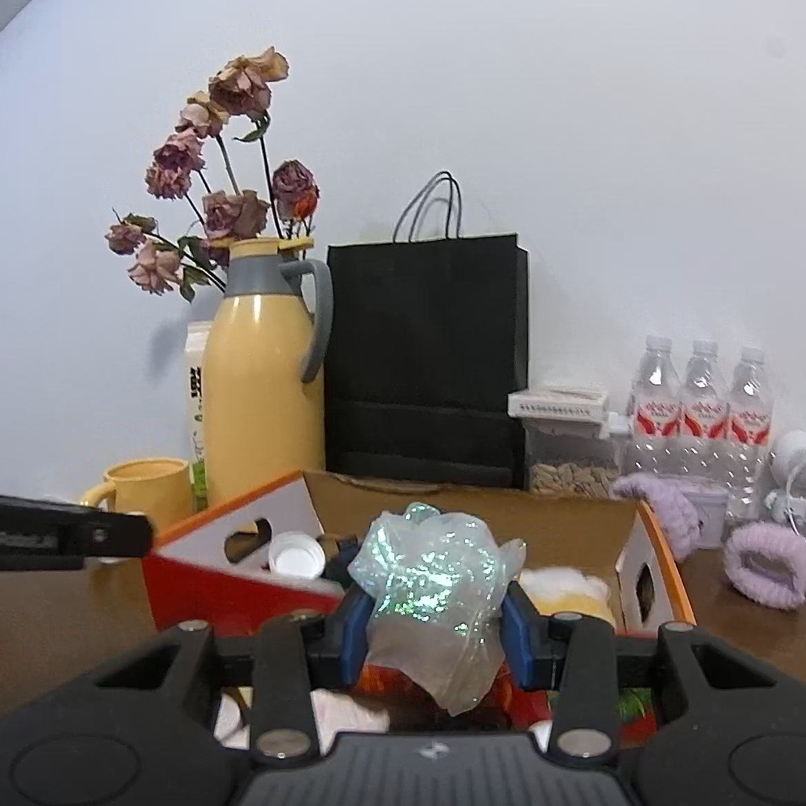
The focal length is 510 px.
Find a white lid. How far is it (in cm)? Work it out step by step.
Location: (296, 554)
Edges: (268, 555), (324, 555)
Apparent size = 324 − 268 = 56 px
True size ≈ 4.0 cm
Distance = focal length × true size ÷ apparent size = 510 × 4.0 ÷ 56 = 36.4 cm
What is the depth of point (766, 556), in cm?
36.2
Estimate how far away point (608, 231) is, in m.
0.58
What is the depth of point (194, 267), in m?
0.59
